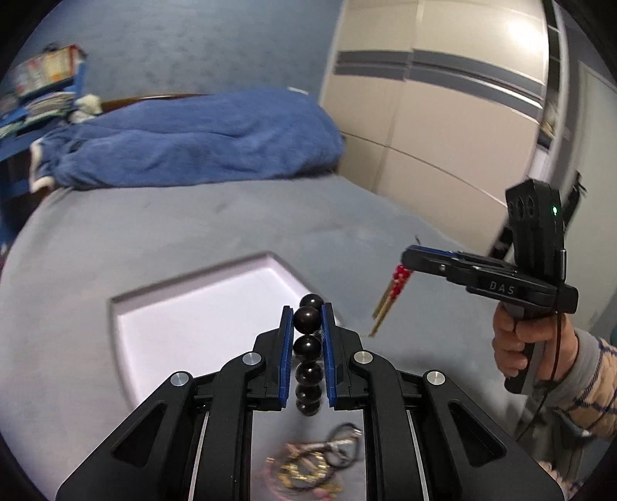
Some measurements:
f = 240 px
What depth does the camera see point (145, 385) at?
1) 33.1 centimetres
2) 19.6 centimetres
2) 19.6 centimetres

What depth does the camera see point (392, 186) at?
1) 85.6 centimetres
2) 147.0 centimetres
2) 147.0 centimetres

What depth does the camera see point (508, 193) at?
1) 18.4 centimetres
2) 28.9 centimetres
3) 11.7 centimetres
1) 18.4 centimetres

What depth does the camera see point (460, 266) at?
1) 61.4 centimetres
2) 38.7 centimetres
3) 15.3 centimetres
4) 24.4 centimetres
3) 15.3 centimetres

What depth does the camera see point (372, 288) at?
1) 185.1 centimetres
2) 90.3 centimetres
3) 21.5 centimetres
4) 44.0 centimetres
4) 44.0 centimetres

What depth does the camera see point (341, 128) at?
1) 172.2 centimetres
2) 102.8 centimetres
1) 172.2 centimetres

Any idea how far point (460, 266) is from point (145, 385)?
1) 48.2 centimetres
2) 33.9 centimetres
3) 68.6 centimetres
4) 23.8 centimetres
2) 33.9 centimetres

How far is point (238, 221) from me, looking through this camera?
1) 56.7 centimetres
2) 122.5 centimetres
1) 56.7 centimetres

